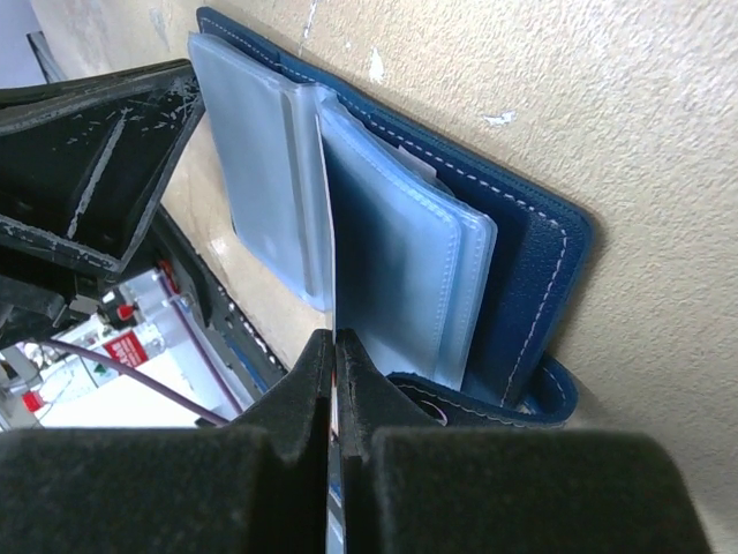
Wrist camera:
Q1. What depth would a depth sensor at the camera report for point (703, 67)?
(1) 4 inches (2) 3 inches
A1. 2

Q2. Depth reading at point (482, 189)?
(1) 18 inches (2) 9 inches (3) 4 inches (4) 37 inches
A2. 3

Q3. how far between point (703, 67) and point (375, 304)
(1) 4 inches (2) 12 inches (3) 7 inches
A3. 1

